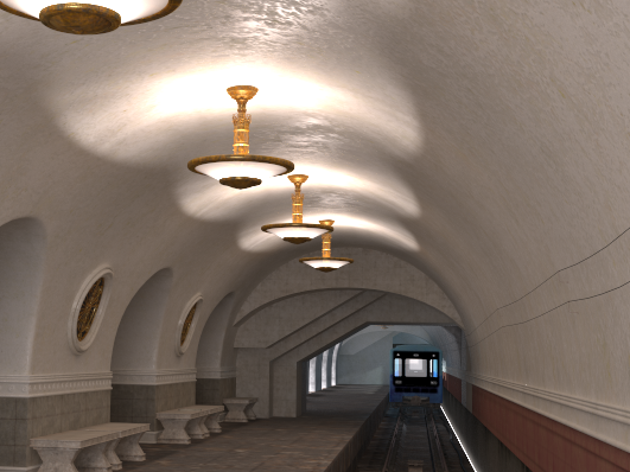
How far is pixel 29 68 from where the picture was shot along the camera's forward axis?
7.88 metres

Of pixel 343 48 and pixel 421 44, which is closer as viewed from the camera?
pixel 421 44

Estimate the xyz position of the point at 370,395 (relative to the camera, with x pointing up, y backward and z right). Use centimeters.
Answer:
(-649, -4314, 224)

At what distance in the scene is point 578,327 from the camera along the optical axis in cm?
807

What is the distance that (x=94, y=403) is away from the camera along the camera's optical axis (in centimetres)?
1416

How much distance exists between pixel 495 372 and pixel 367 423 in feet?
32.3

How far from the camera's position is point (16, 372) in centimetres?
1173

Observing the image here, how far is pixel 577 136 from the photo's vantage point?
18.8ft

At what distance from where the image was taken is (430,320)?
86.1 feet

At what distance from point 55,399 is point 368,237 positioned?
10238mm

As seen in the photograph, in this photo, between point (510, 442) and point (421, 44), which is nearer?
point (421, 44)

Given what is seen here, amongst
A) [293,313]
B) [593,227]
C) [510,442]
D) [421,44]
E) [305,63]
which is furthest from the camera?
[293,313]

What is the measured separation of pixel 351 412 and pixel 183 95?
20.7 meters

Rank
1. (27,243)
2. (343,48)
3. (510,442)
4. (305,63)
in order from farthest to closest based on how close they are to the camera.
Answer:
(510,442), (27,243), (305,63), (343,48)

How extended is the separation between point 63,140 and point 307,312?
1578 cm

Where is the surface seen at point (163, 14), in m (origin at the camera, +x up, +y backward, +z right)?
(1.14, -5.38, -0.78)

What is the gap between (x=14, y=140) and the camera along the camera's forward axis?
886 cm

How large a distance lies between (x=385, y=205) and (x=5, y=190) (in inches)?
301

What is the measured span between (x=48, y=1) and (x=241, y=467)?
33.0ft

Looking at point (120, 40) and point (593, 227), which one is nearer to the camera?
point (593, 227)

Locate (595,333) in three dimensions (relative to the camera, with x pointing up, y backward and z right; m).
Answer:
(-0.67, -7.40, 1.89)

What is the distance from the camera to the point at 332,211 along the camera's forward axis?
1829 cm

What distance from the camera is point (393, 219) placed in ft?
57.0
